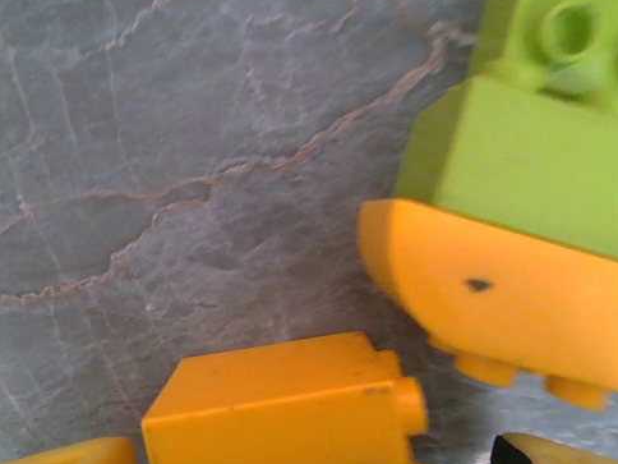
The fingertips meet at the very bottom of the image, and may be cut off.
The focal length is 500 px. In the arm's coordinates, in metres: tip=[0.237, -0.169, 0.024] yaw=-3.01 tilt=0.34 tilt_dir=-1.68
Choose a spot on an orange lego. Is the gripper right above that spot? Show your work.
Orange lego: pixel (277, 446)
Going straight down, the gripper lands at: (305, 462)
Offset right in the picture ~ -0.005 m
Offset up in the picture ~ 0.012 m
Picture right, in the arm's axes = (cos(yaw), sin(yaw)) = (cos(-3.01), sin(-3.01)) = (-0.991, -0.131)
Picture up, in the arm's axes = (-sin(yaw), cos(yaw)) = (0.131, -0.991)
Move = offset right * picture right + offset up * picture up = -0.005 * (-0.991, -0.131) + 0.012 * (0.131, -0.991) = (0.007, -0.011) m
Target = tip + move = (0.237, -0.169) + (0.007, -0.011) = (0.244, -0.180) m
Distance to move = sqrt(0.007**2 + (-0.011)**2) = 0.013 m
Lined up (within 0.02 m)? 0.013 < 0.02, so yes
